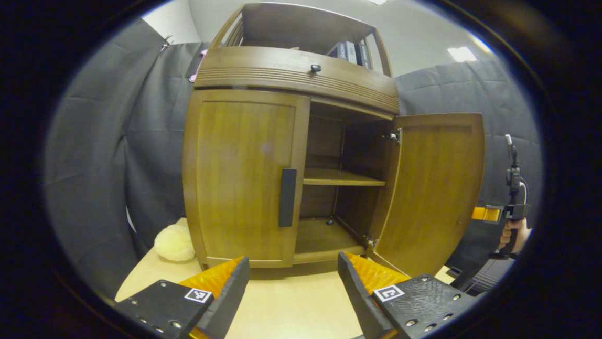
From where the camera is, is point (285, 241) the more distant one compared to point (199, 112)? Answer yes or no.
Answer:
Yes.
How far is it from the plush ball near (174, 244) over to point (199, 112)? I need it in centimeters.
Answer:
Around 52.8 cm.
If I'm looking through this camera, how far away is the plush ball near (174, 244)? I need it in centimeters.
Answer:
Around 42.7 cm.
